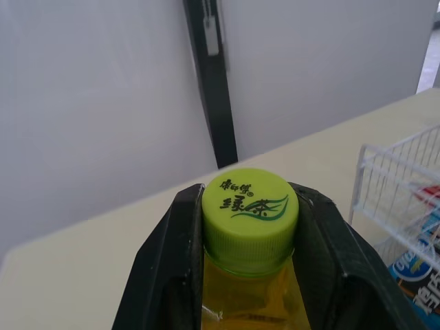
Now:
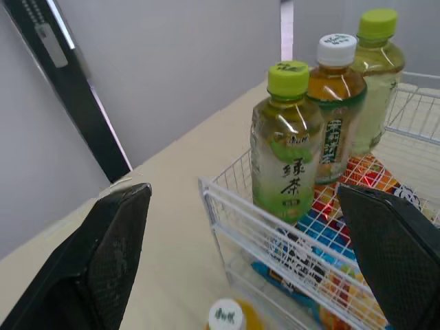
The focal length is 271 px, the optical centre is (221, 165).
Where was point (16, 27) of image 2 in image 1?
[188, 19]
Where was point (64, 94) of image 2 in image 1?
[206, 80]
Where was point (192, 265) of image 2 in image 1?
hidden
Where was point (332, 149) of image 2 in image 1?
out of view
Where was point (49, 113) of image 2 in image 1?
[189, 94]
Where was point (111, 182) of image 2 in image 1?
[219, 168]
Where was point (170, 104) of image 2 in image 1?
[290, 110]
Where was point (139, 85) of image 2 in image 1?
[268, 86]
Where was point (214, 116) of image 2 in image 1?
[334, 129]
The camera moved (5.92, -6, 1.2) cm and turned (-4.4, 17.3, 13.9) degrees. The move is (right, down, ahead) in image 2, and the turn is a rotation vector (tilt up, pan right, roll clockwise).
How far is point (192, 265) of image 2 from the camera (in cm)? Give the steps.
Match in image 1: hidden, so can't triangulate
Depth by eye ≈ 40.9 cm
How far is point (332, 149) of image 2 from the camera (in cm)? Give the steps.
Match in image 1: out of view, so can't triangulate
Depth by eye ≈ 25.9 cm
